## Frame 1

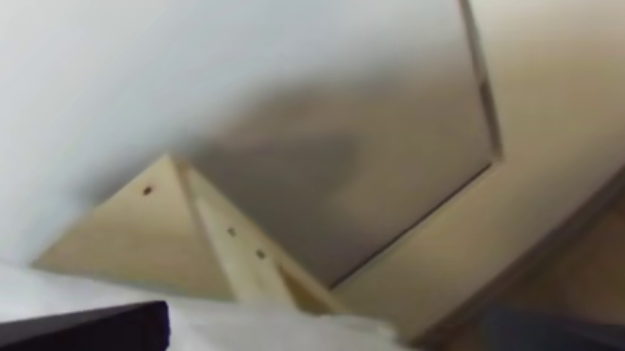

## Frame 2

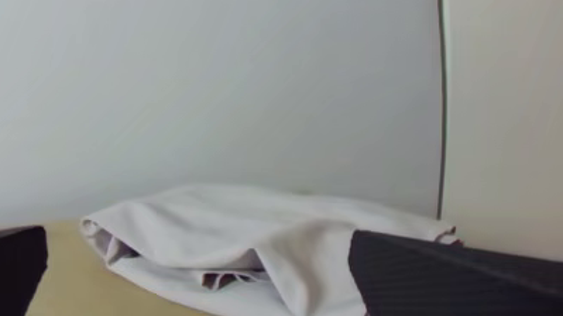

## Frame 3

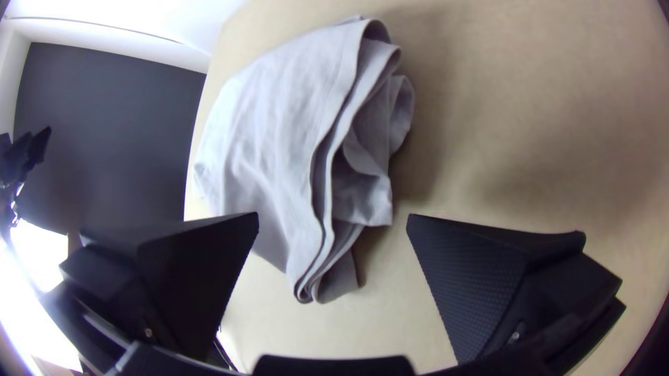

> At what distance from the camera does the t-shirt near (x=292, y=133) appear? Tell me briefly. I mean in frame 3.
Close to 14.8 centimetres.
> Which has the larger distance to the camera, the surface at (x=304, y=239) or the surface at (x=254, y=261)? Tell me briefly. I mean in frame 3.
The surface at (x=254, y=261) lies farther out.
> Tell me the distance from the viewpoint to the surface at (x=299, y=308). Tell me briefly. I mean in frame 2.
Depth: 32.9 centimetres.
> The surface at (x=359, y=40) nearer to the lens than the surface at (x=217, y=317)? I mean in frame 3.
no
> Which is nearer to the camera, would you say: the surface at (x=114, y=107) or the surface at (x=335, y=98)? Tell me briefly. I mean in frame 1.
It looks like the surface at (x=114, y=107) is nearer.
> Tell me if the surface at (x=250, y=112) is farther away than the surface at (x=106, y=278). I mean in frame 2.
yes
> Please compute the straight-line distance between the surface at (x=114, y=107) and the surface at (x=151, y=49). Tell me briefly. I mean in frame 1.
About 5.0 centimetres.
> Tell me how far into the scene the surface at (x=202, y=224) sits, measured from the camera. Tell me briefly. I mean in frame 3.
6.6 centimetres.
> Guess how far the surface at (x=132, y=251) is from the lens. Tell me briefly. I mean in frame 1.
Close to 29.1 centimetres.
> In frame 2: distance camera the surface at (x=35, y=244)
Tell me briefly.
Its depth is about 9.4 centimetres.
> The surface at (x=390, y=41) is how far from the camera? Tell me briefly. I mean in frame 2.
67.7 centimetres, roughly.
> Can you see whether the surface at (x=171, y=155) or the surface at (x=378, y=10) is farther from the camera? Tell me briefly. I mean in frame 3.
The surface at (x=171, y=155) is the farther one.
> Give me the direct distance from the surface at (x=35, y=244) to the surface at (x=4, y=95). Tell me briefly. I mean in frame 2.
They're about 49.6 centimetres apart.
